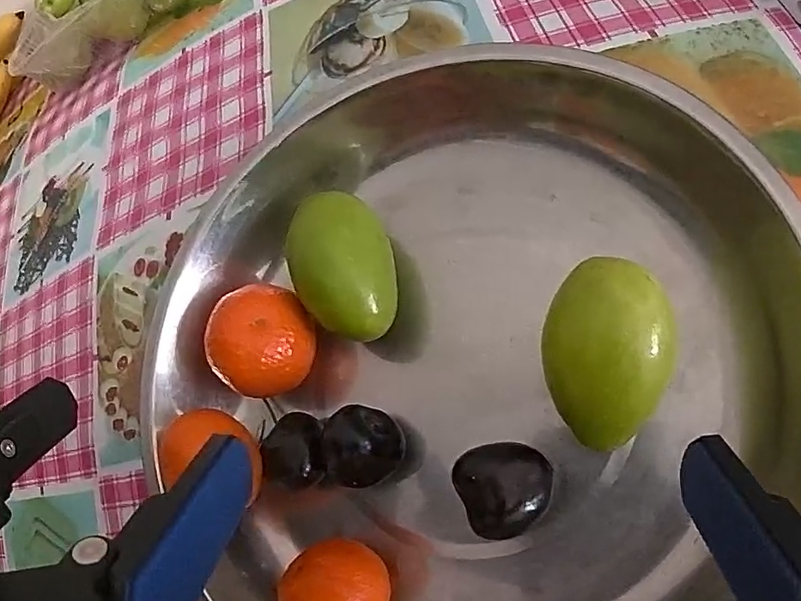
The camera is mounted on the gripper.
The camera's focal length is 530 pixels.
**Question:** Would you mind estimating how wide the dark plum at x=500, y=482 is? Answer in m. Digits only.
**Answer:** 0.027

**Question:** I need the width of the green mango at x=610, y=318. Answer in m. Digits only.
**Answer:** 0.039

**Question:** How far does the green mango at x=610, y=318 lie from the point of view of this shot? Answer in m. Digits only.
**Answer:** 0.136

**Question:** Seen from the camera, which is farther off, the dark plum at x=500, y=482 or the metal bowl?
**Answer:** metal bowl

